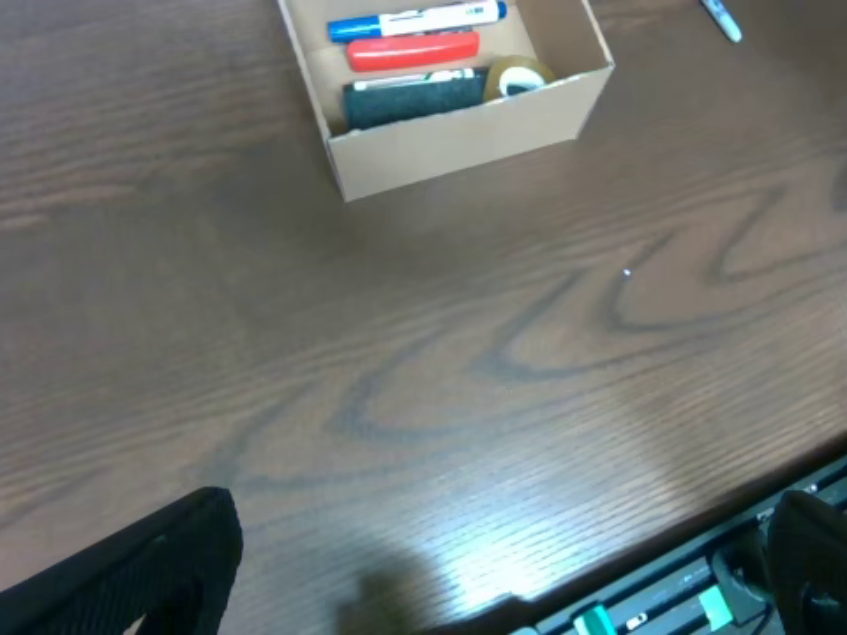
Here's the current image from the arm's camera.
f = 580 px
[request] What lateral and vertical jog brings the TCP onto the line toward the box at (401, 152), in inches?
[reply] left by 2.5 in, then up by 0.2 in
[request] Is the box still farther away than 25 in along the line the tool tip is pointing? True or false?
[reply] false
